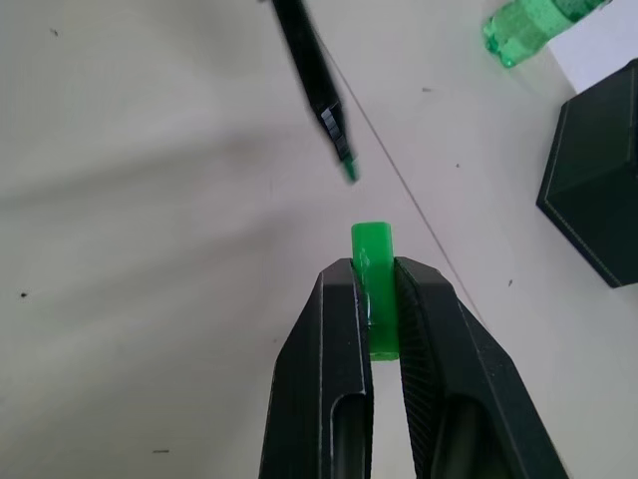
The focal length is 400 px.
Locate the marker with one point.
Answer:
[314, 70]

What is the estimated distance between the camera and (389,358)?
0.091 m

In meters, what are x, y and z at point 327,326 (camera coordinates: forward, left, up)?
(0.068, -0.002, -0.015)

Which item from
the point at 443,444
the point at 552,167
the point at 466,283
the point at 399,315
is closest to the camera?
the point at 443,444

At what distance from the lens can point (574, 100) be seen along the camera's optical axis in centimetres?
46.9

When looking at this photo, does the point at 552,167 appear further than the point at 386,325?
Yes

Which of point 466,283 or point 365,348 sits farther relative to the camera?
point 466,283

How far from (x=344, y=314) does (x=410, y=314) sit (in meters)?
0.014

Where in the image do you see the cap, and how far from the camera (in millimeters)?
(374, 263), 94 millimeters

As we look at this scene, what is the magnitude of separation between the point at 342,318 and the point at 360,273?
0.025 m

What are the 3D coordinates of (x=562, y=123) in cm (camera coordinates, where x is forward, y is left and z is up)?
(45.1, -28.8, 13.5)

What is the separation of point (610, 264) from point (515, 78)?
0.747 ft

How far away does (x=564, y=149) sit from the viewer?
15.90 inches

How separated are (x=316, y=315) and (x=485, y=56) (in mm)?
452

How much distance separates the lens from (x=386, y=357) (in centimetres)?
9.0

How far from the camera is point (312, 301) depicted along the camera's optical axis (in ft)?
0.246

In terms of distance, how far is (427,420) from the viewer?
64 millimetres

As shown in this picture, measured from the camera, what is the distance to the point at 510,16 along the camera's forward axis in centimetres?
40.2

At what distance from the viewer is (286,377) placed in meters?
0.063
